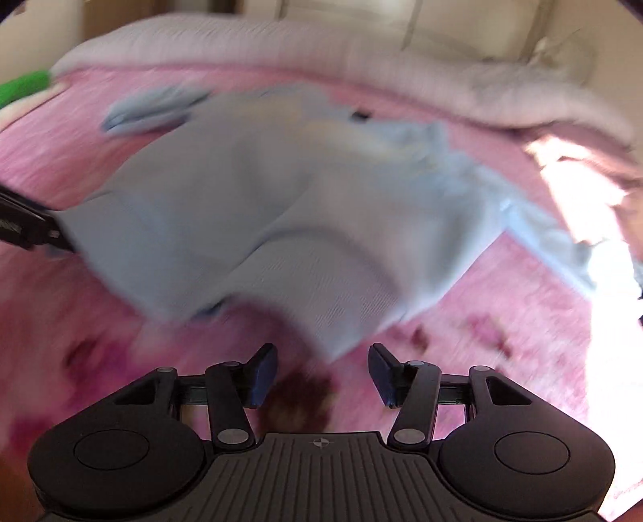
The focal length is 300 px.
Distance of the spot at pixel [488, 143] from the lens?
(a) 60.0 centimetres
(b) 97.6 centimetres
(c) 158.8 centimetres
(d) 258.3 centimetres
(a)
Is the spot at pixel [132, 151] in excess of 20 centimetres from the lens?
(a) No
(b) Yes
(b)
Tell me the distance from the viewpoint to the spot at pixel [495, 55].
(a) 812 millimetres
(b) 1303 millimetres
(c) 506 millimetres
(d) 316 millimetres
(b)
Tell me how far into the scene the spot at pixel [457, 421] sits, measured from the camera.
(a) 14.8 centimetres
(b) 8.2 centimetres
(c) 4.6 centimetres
(a)
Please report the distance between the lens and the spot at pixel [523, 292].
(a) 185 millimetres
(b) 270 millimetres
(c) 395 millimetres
(b)
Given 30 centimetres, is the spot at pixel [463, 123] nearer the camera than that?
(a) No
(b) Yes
(a)
